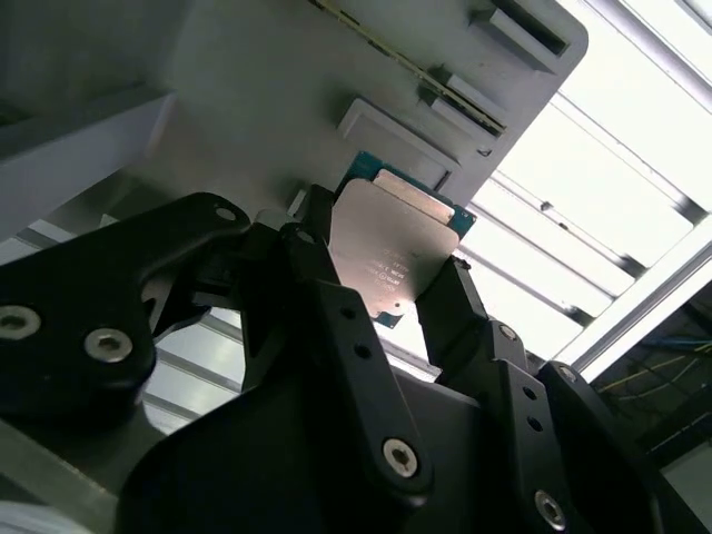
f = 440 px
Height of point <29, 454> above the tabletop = 0.171m
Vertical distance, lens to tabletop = 0.207m
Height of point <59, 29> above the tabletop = 0.000m
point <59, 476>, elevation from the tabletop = 0.173m
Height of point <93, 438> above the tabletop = 0.167m
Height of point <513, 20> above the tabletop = 0.022m
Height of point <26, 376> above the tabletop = 0.166m
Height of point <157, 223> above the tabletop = 0.123m
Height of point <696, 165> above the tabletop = 0.000m
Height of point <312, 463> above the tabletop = 0.165m
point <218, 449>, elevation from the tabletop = 0.167m
